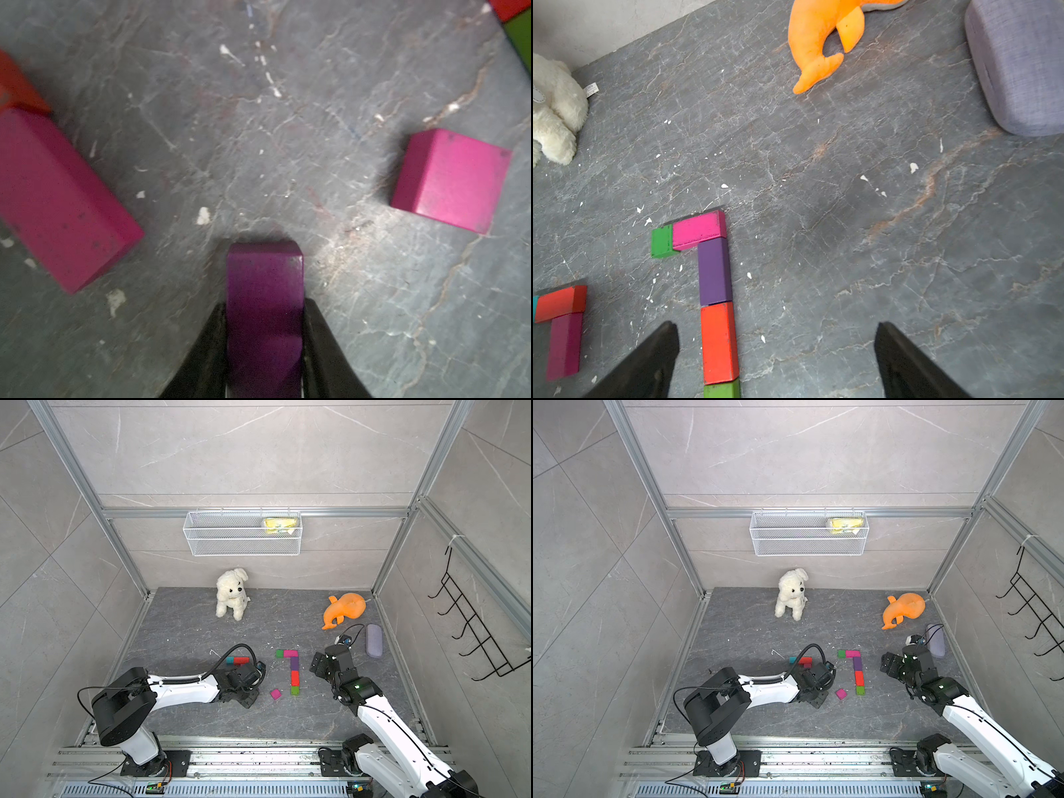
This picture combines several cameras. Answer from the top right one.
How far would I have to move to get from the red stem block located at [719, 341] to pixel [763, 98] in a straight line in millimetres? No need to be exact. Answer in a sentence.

A straight line from the red stem block located at [719, 341] to pixel [763, 98] would be 265 millimeters long.

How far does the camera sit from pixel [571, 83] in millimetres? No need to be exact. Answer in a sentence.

Relative to the camera, pixel [571, 83] sits at a depth of 360 millimeters.

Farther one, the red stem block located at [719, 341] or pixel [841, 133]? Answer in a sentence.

In this photo, of the red stem block located at [719, 341] and pixel [841, 133], the more distant one is pixel [841, 133].

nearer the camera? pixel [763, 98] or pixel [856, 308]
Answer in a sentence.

When pixel [763, 98] and pixel [856, 308] are compared by distance to the camera, the closer is pixel [856, 308].

